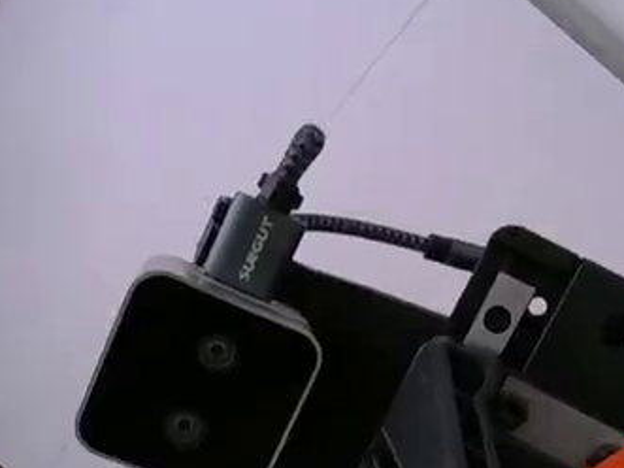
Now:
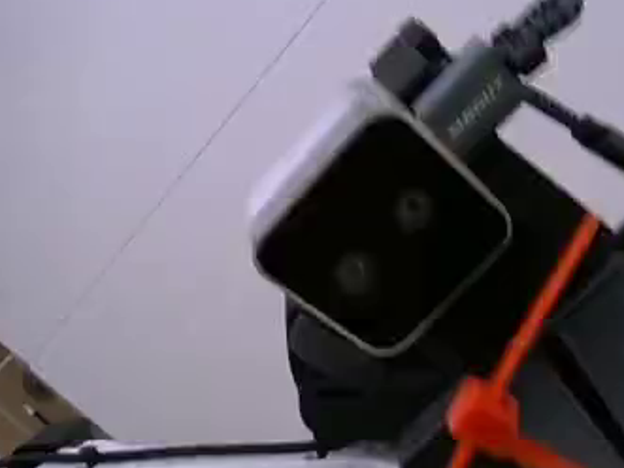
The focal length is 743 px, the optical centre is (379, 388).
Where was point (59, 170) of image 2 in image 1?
[63, 305]
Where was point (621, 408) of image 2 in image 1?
moved
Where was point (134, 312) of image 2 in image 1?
hidden
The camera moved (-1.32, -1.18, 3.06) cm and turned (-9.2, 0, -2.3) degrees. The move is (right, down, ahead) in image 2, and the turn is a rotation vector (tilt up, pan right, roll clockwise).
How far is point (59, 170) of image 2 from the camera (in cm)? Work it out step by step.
Match in image 1: (63, 305)
Lens distortion: small
Without the rotation = (63, 305) rotated by (9.2, 0, 2.3) degrees = (59, 168)
Disparity in y = 168 - 170 = -2 px, too small to triangulate
Estimated depth: about 75.9 cm
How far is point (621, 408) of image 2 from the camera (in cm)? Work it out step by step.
Match in image 1: it moved, so can't triangulate
Estimated depth: about 13.0 cm
